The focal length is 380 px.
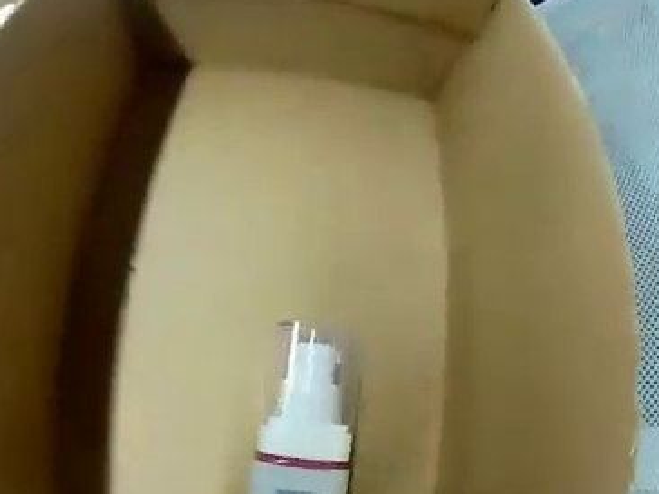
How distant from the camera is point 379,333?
0.138 m

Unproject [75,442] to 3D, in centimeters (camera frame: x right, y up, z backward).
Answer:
(-9.2, -6.5, -10.1)

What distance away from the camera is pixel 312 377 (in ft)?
0.356

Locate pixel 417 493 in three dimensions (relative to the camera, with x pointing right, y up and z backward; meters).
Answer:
(0.036, -0.090, -0.119)

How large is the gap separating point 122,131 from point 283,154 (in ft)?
0.242

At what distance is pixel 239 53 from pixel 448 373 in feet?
0.555

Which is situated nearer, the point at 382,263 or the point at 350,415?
the point at 350,415

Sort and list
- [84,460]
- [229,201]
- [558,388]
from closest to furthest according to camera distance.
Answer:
[558,388], [84,460], [229,201]

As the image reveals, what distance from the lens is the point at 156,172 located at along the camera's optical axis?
145mm

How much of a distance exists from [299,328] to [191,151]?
88mm

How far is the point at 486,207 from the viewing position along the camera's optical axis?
13.1cm

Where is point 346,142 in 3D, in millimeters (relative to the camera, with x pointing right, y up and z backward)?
(8, 48, -168)

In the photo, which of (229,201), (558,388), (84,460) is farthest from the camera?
(229,201)

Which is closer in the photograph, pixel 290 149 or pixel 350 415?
pixel 350 415

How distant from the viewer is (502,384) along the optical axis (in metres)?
0.102

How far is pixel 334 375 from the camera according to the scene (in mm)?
112

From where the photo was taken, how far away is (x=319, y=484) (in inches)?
3.55

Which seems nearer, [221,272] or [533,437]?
[533,437]

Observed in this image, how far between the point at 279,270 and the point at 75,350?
8.3cm

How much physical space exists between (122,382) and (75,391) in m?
0.020

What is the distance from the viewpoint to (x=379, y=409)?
128 mm

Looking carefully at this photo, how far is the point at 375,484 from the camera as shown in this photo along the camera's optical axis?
0.389 ft

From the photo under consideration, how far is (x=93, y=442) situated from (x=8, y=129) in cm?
10.9
